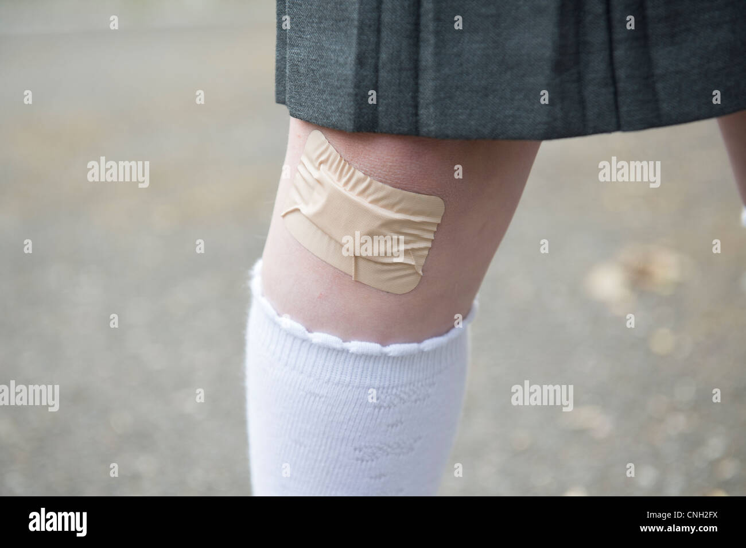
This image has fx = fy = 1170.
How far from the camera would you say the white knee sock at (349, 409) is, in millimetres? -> 504 millimeters.
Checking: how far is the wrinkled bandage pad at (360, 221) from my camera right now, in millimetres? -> 484 millimeters.
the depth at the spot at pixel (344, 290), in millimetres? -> 493 millimeters.
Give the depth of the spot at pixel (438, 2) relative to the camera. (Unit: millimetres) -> 457 millimeters.
